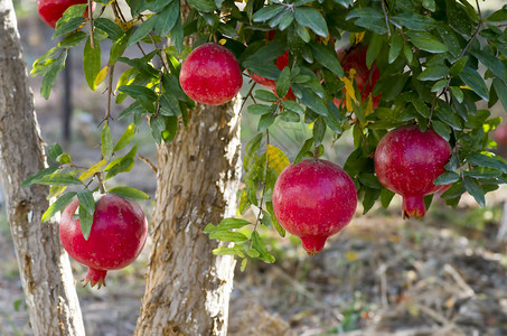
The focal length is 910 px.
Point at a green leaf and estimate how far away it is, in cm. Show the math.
Pixel: (92, 63)
Edges: (88, 37), (92, 89)
Span in pixels = √((92 - 88)² + (89 - 37)²) = 52 px
Real span ≈ 5.9 cm
Depth = focal length × real span / span in pixels = 910 × 5.9 / 52 = 103.2 cm
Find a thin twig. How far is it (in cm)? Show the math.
Pixel: (262, 192)
Edges: (251, 248), (269, 130)
Span in pixels = √((269 - 251)² + (248 - 130)²) = 119 px
Real span ≈ 14.1 cm
Depth = focal length × real span / span in pixels = 910 × 14.1 / 119 = 107.8 cm
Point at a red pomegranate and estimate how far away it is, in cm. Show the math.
Pixel: (313, 202)
Edges: (310, 254), (317, 159)
Span in pixels = √((317 - 310)² + (254 - 159)²) = 95 px
Real span ≈ 9.5 cm
Depth = focal length × real span / span in pixels = 910 × 9.5 / 95 = 91.0 cm
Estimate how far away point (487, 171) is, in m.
0.927
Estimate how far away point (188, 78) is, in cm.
91.0
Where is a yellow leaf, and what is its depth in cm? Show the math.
Pixel: (277, 159)
Edges: (268, 145), (282, 169)
Span in pixels = √((282 - 268)² + (169 - 145)²) = 28 px
Real span ≈ 3.4 cm
Depth = focal length × real span / span in pixels = 910 × 3.4 / 28 = 110.5 cm
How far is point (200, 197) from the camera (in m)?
1.243
